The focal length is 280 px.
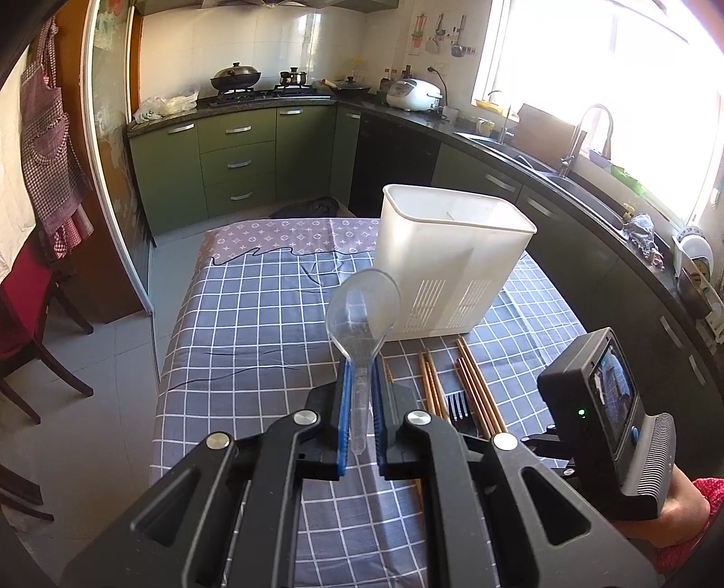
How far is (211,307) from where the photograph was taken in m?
0.311

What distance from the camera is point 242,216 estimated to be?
67.12 inches

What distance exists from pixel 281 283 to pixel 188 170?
1.454 meters

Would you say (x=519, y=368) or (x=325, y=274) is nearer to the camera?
(x=519, y=368)

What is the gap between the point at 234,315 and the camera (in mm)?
309

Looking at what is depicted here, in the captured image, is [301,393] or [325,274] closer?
[301,393]

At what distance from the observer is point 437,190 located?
242 millimetres

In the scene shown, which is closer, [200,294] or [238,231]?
[200,294]

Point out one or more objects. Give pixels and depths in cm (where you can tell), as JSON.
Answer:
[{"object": "white utensil holder", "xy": [448, 253], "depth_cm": 22.0}, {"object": "clear plastic spoon", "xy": [363, 308]}]

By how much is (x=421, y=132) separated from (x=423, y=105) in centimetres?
51.6

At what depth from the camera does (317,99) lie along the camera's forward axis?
1.385 metres

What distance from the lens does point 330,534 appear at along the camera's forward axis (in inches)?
6.37

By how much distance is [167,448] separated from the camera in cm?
18.4

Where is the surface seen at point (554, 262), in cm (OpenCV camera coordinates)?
(65.2, -11.3, 76.0)

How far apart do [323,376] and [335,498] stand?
0.402ft

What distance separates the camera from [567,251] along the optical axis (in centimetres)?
70.6

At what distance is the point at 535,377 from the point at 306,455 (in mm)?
332

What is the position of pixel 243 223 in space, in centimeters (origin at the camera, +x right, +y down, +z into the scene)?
(-20.4, -12.7, 44.6)
